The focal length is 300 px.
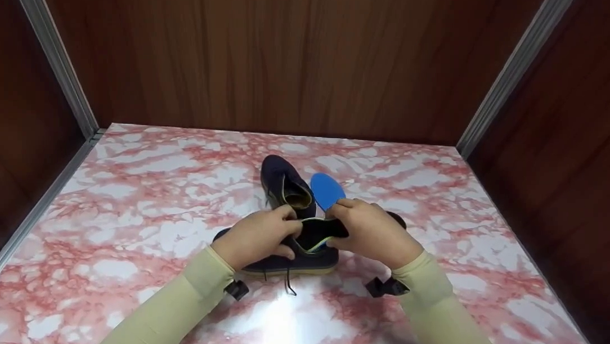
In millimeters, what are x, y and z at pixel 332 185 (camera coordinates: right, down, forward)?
(72, 37, 793)

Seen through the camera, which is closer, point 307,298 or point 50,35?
point 307,298

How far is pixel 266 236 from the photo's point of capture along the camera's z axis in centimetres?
48.9

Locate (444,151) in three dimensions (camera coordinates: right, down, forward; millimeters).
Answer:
(442, -64, 987)

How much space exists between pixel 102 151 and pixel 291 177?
0.546 metres

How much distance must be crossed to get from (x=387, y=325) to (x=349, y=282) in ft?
0.327

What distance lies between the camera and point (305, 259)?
0.574 metres

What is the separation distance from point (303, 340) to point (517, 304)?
1.445ft

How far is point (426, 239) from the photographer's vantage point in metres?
0.716

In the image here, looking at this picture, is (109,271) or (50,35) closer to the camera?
(109,271)

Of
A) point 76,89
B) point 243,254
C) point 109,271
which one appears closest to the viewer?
point 243,254

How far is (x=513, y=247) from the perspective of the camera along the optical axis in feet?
2.393

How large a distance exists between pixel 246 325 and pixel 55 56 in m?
0.799

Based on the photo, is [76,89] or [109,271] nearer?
[109,271]

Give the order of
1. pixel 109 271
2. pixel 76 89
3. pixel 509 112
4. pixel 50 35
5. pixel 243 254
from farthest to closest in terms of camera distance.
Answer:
pixel 509 112 > pixel 76 89 > pixel 50 35 > pixel 109 271 > pixel 243 254

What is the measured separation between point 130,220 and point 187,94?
0.391 m

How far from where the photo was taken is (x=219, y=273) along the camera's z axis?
0.439 m

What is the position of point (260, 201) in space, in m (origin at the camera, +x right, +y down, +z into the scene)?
(-0.112, 0.073, 0.732)

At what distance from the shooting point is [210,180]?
75.6 cm

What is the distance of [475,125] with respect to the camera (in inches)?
38.09

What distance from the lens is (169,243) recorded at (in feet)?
1.999

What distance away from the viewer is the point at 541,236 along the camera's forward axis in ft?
2.505

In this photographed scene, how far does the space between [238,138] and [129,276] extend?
489 millimetres
